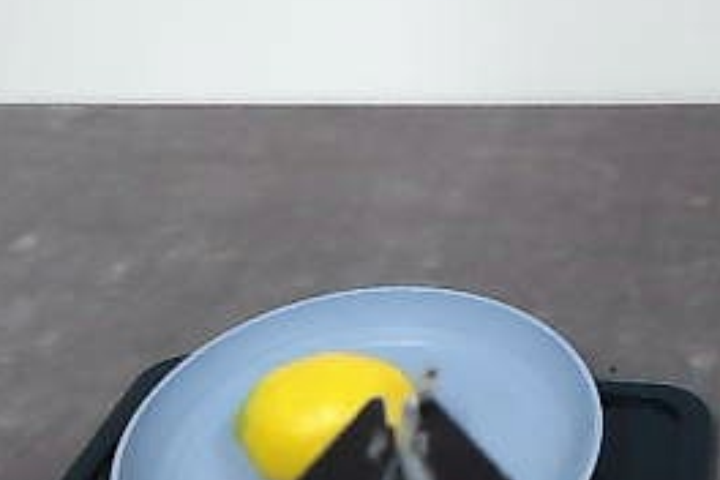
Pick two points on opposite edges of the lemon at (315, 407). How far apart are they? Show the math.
Actual span ≈ 6.3 cm
Edges: (246, 446), (389, 366)
Apparent span = √((389 - 246)² + (446 - 366)²) = 164 px
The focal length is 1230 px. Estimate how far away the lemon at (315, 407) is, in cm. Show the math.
Distance from the camera = focal length × actual span / apparent span = 1230 × 6.3 / 164 = 47.2 cm
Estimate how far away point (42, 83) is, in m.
0.930
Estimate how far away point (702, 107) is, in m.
0.781
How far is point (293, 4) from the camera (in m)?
0.839
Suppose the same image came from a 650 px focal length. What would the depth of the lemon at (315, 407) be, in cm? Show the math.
Distance from the camera = focal length × actual span / apparent span = 650 × 6.3 / 164 = 25.0 cm
